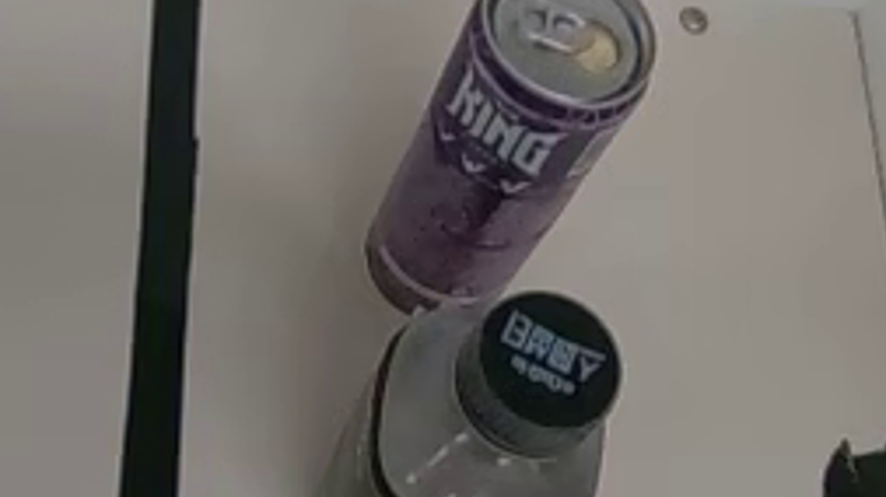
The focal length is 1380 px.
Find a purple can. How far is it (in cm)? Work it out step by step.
Location: (551, 64)
Edges: (432, 104), (580, 177)
Size in pixels = √((580 − 432)² + (177 − 104)²) = 165 px
Real size ≈ 5.1 cm
Distance from the camera = focal length × real size ÷ size in pixels = 1380 × 5.1 ÷ 165 = 42.7 cm
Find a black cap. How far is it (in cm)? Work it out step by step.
Location: (541, 365)
Edges: (492, 440), (586, 309)
Size in pixels = √((586 − 492)² + (440 − 309)²) = 161 px
Real size ≈ 4.2 cm
Distance from the camera = focal length × real size ÷ size in pixels = 1380 × 4.2 ÷ 161 = 36.0 cm
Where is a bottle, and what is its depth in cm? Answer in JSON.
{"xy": [464, 470], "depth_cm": 36.6}
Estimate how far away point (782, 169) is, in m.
0.604
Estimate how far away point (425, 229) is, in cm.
48.0
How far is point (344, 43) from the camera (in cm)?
56.6
